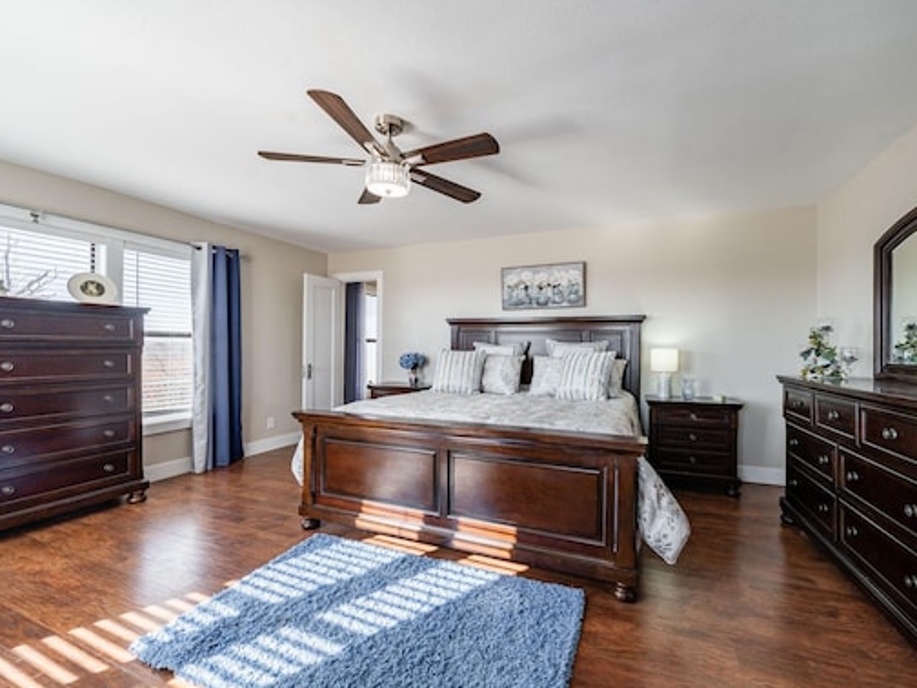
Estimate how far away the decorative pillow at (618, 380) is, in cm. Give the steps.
Opposite edges: (620, 358), (613, 398)
True size ≈ 35.8 cm
Size in pixels = √((620 - 613)² + (398 - 358)²) = 41 px
Focal length ≈ 430 px
Depth = focal length · true size / size in pixels = 430 · 35.8 / 41 = 375.5 cm
